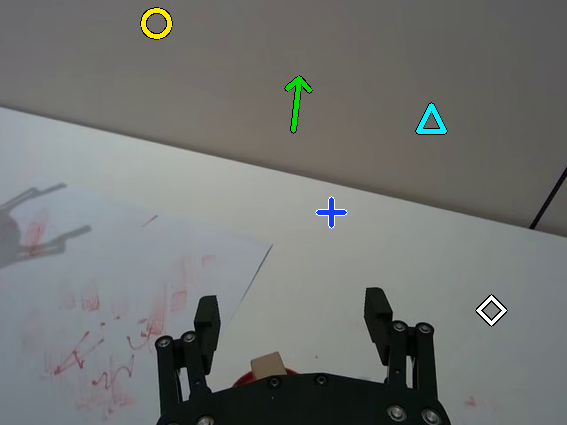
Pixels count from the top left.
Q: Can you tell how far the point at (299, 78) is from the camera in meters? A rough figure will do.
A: 0.35m
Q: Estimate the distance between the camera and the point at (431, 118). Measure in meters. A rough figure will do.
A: 0.33m
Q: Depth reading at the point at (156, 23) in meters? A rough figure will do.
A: 0.37m
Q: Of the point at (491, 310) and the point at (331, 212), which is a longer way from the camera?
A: the point at (331, 212)
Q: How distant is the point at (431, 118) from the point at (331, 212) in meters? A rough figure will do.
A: 0.13m
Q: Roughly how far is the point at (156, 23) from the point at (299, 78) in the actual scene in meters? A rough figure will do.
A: 0.16m
